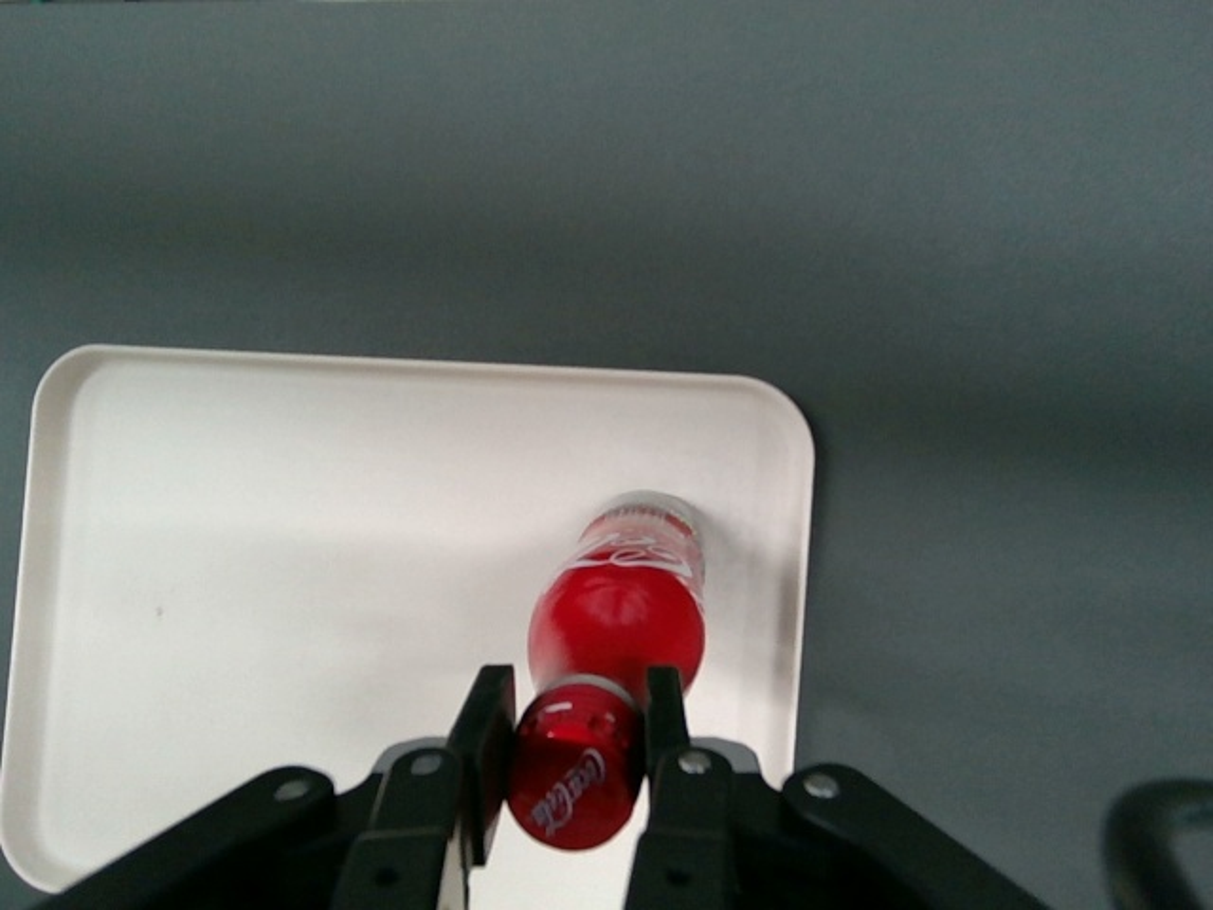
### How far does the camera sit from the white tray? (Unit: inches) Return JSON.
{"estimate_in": 14.0}

